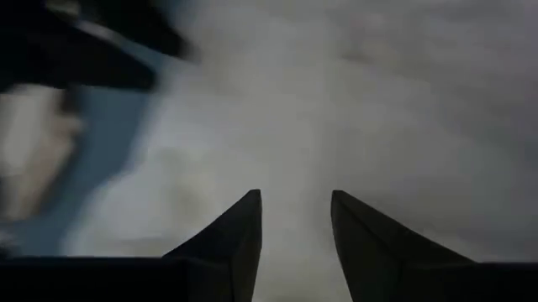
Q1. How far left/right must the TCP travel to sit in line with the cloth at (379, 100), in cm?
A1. right 4.8 centimeters

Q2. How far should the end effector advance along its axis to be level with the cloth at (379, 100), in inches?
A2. ~2.0 inches

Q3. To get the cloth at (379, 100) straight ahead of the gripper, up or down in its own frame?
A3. up

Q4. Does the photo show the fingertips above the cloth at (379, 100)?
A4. no

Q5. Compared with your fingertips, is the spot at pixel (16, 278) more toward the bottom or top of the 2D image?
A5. bottom

